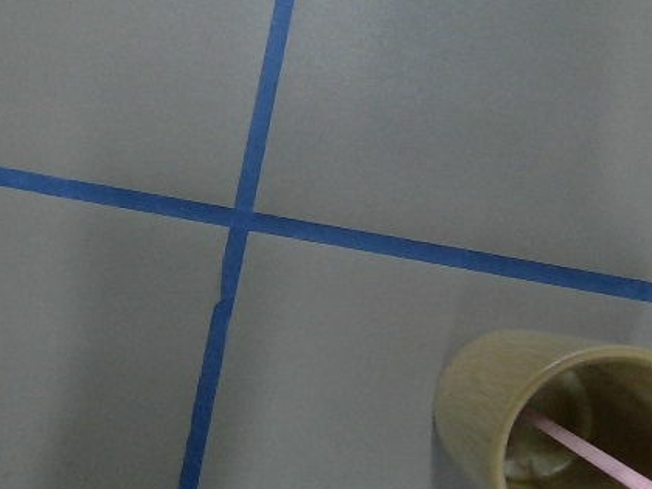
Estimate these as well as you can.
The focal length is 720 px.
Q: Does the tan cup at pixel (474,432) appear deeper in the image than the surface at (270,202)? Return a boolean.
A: False
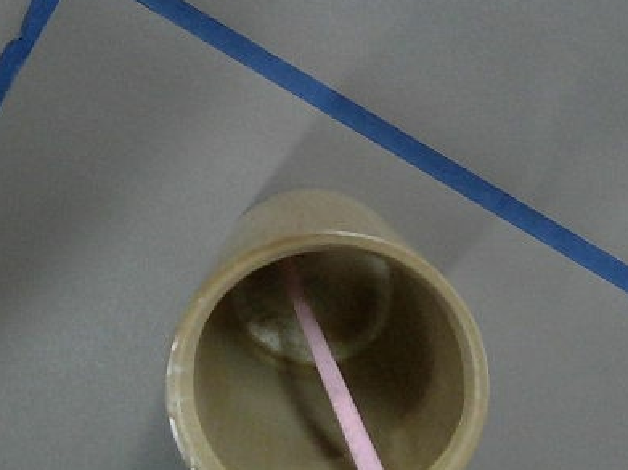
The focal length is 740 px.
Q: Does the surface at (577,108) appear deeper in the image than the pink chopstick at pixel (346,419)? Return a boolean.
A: True
